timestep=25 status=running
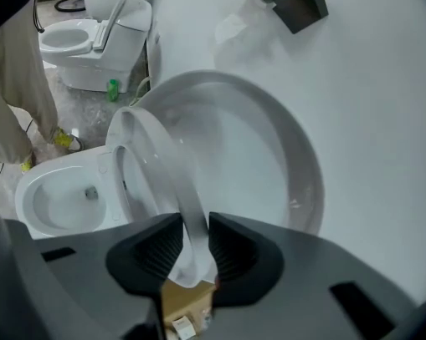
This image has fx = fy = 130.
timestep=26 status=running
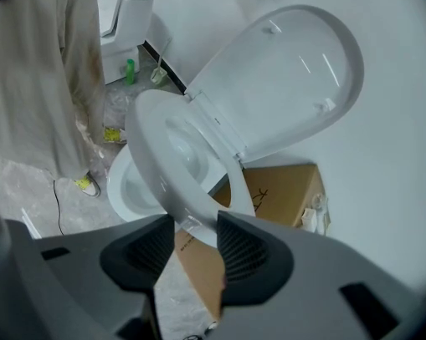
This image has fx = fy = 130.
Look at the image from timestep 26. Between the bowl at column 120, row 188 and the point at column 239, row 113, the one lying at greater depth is the point at column 239, row 113.
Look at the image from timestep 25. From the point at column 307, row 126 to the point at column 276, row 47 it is 201mm.
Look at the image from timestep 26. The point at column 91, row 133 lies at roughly 415mm from the camera.
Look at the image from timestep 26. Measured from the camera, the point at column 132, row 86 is 698mm away.
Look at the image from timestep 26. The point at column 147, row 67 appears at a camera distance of 747mm.
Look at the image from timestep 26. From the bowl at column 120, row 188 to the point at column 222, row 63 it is 533mm.
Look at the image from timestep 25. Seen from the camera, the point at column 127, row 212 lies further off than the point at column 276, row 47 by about 186mm.
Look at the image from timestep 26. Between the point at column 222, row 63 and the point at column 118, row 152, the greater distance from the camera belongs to the point at column 118, row 152.
